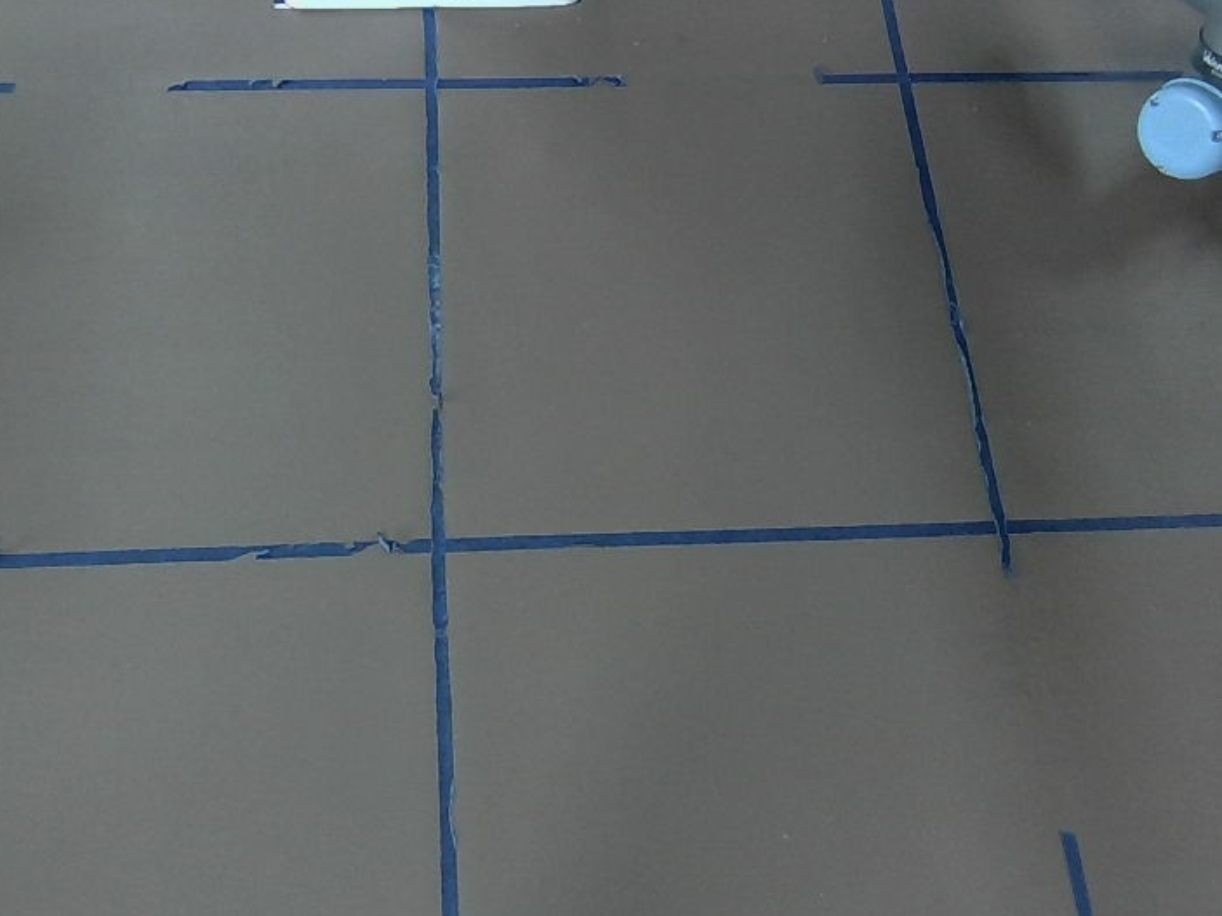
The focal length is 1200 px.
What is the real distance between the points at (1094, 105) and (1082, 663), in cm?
48.5
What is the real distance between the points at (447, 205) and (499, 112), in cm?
9.7
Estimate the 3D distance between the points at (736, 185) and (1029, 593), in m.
0.38
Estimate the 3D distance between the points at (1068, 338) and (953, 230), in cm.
12.2
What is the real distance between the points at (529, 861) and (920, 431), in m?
0.42
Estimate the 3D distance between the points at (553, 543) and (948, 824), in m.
0.31
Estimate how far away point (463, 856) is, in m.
0.75
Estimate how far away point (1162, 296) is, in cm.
94.6
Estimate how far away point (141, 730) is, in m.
0.78
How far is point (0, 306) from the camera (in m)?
0.89
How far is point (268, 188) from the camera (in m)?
0.95
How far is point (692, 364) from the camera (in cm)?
90.2
